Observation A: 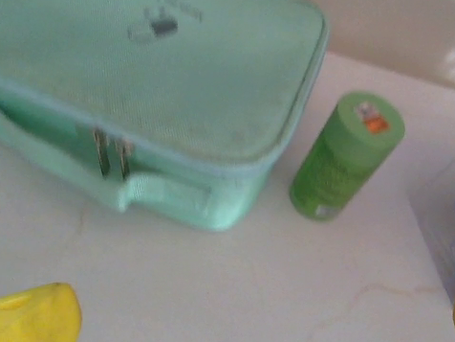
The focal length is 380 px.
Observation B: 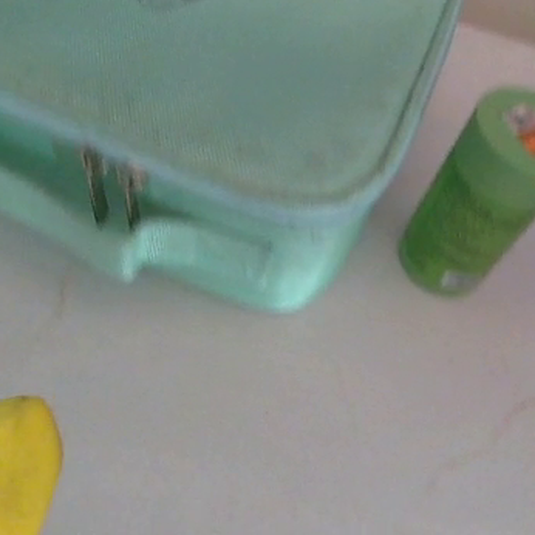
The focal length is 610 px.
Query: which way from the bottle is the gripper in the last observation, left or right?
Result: left
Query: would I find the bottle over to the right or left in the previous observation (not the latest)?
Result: right
